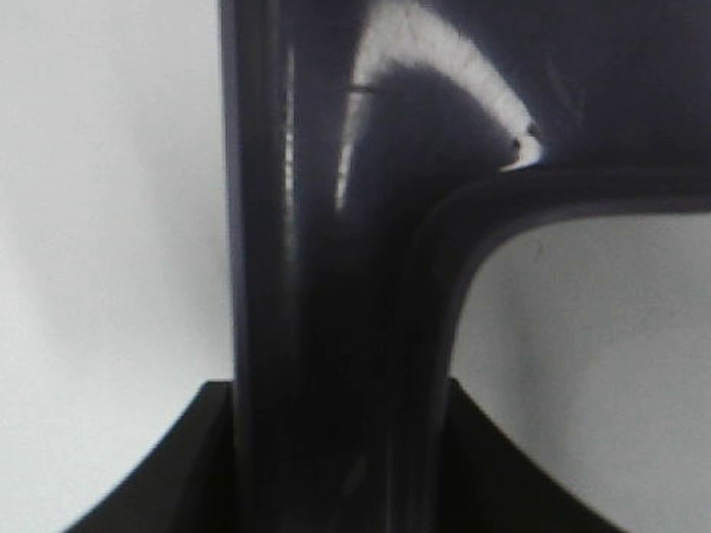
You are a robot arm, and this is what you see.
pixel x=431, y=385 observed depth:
4.4 inches.
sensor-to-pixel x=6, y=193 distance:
5.6 inches.
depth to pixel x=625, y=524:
6.1 inches.
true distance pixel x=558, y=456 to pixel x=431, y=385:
2.1 inches.
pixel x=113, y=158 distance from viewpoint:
5.5 inches.
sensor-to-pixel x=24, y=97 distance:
5.3 inches.
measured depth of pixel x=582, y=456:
5.9 inches.
